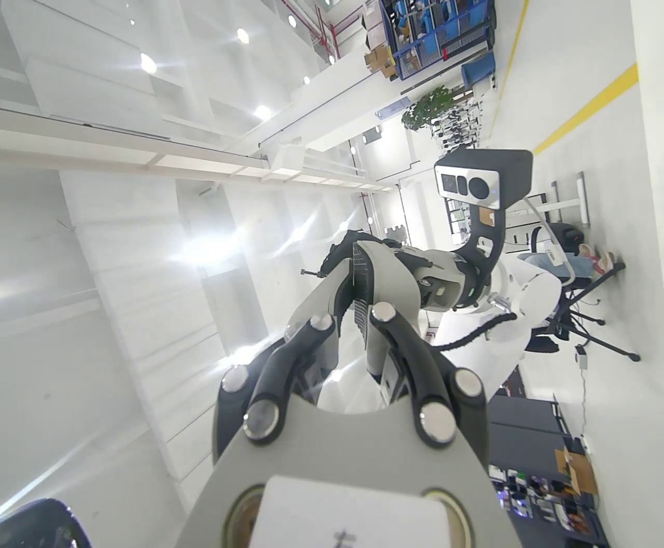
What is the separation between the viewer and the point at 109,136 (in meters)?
2.817

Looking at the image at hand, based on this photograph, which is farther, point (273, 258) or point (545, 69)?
point (273, 258)

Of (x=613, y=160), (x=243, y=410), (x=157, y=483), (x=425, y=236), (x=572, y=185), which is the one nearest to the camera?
(x=243, y=410)

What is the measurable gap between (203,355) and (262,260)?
1973 mm

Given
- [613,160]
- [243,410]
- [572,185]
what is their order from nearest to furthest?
1. [243,410]
2. [613,160]
3. [572,185]

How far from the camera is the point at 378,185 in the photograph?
7.603 metres

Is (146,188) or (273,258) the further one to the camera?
(273,258)

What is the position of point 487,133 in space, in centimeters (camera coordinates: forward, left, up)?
(539.8, -318.2, 287.5)

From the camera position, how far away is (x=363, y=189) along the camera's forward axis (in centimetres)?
789.4

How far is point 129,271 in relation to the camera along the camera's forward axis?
3151 mm

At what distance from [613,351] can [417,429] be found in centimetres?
294.4

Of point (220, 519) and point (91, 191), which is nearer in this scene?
point (220, 519)

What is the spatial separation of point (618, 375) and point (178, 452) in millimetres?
5605

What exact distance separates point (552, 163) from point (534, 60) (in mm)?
1108

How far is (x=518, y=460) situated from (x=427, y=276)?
5316mm

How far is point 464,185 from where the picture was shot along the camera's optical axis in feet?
0.660

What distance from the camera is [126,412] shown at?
311.6 cm

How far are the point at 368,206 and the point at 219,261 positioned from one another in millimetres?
5350

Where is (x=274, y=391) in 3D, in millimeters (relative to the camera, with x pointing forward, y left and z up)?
(65, 22, -38)

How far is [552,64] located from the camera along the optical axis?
2.118 m

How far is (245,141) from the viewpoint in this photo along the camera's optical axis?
5.013 meters

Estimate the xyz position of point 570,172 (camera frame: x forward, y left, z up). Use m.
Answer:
(2.185, -2.065, 0.793)

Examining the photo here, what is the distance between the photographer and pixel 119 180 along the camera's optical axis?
124.50 inches
